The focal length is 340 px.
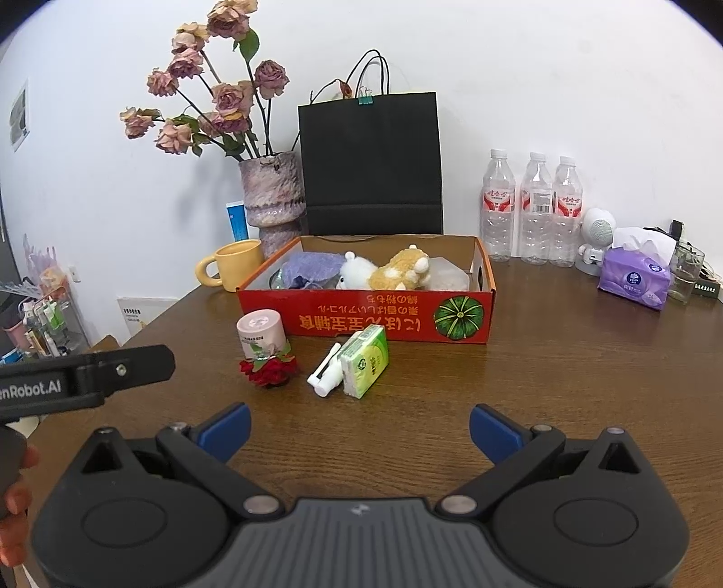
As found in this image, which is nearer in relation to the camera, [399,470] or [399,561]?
[399,561]

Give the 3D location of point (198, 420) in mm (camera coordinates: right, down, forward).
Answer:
(-175, 101, 322)

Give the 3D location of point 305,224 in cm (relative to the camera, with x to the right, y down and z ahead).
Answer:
(-12.6, -23.1, 72.9)

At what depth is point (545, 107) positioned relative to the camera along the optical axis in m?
0.485

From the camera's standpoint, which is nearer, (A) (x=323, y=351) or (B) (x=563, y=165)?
(A) (x=323, y=351)

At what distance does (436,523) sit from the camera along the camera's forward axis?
0.165 feet

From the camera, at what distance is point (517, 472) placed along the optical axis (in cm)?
6.5

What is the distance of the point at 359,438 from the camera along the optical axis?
0.291 meters

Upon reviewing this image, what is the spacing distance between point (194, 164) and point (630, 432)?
1.043m

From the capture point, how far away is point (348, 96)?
0.568 meters

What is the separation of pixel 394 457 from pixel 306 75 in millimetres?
739

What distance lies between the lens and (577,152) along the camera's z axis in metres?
0.510

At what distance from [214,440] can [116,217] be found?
1257 millimetres

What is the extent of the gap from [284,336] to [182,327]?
0.234 meters

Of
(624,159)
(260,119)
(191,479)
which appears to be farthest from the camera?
(260,119)

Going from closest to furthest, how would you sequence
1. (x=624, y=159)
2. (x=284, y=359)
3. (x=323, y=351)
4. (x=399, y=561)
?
1. (x=399, y=561)
2. (x=284, y=359)
3. (x=323, y=351)
4. (x=624, y=159)

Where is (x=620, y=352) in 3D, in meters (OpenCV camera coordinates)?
(0.343, 0.034, 0.346)

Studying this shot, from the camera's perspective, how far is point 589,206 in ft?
1.827

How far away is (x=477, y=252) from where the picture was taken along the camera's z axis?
515mm

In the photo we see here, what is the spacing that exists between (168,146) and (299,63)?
34.0 cm

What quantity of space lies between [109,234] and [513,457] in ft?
4.618

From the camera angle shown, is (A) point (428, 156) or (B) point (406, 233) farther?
(B) point (406, 233)

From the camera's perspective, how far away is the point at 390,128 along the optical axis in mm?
501
